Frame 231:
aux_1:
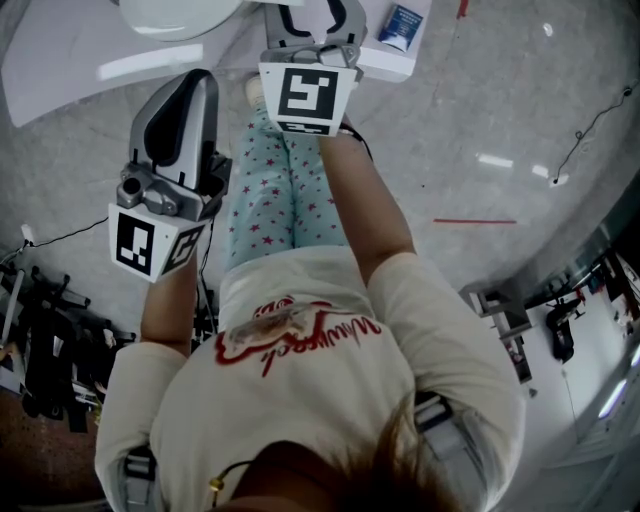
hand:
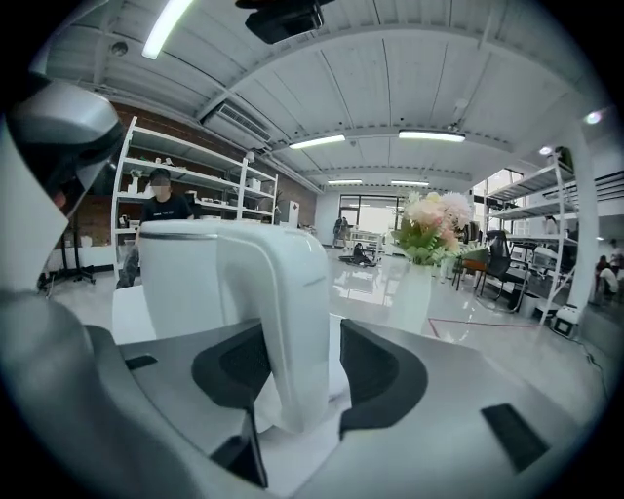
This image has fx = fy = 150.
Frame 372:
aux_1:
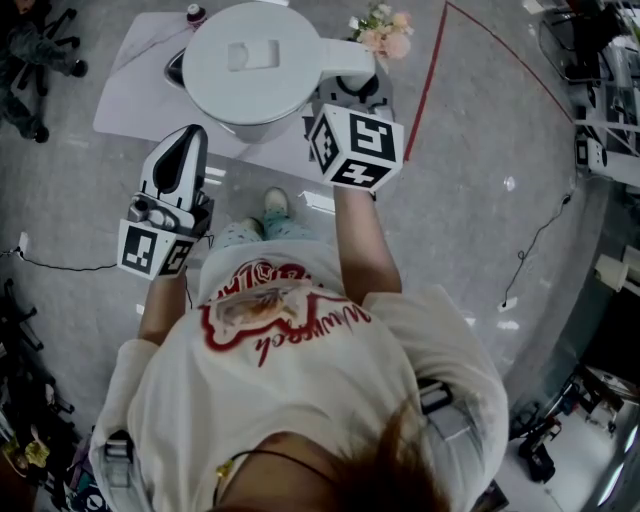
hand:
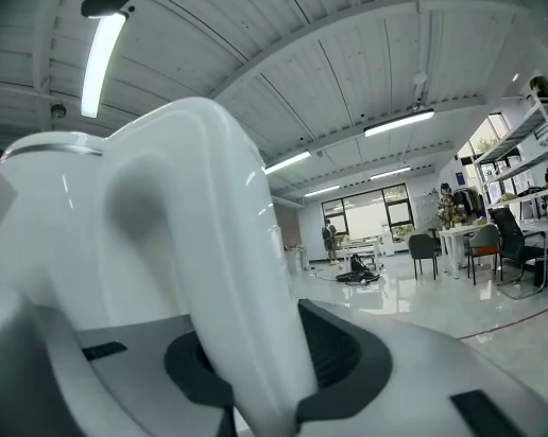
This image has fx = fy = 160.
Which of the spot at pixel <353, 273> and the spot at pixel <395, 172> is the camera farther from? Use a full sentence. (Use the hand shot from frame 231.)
For the spot at pixel <353, 273> versus the spot at pixel <395, 172>, the deeper object is the spot at pixel <395, 172>.
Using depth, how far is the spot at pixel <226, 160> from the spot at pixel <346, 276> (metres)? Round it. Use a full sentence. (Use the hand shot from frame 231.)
The estimated distance from the spot at pixel <346, 276> to the spot at pixel <226, 160> is 3.0 m.
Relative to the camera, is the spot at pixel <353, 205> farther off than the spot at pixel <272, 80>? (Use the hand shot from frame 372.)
yes
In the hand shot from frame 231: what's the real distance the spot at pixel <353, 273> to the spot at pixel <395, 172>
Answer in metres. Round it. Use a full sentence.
distance from the spot at pixel <353, 273> to the spot at pixel <395, 172> is roughly 3.5 m
